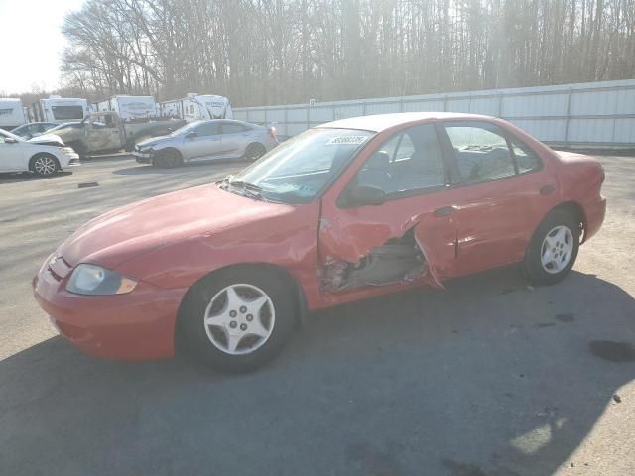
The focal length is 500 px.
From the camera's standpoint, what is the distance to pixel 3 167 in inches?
552

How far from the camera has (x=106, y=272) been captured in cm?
288

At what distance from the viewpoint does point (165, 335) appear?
2.92 m

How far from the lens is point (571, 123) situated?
53.5ft

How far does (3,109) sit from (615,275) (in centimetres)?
3004

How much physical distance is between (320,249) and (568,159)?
2.70 metres

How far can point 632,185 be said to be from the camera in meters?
8.97

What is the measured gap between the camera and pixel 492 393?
9.39 feet

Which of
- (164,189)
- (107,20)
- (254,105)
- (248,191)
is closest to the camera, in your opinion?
(248,191)

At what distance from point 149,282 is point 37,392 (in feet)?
3.34

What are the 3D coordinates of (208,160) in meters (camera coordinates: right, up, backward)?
(-3.43, 2.46, -15.84)

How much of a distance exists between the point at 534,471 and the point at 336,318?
6.35 feet

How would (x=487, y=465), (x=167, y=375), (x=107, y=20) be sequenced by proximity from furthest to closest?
(x=107, y=20), (x=167, y=375), (x=487, y=465)

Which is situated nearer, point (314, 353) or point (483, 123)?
point (314, 353)

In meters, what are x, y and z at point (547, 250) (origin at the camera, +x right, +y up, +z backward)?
(2.00, -0.11, -4.37)

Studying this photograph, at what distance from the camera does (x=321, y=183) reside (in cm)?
345

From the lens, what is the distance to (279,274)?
3.21 meters

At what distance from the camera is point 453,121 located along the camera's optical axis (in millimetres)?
4016

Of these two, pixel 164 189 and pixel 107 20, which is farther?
pixel 107 20

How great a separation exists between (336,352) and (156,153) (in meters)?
13.2

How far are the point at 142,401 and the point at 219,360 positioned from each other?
488 millimetres

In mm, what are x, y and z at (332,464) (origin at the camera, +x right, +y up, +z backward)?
(72, -1055, -2332)
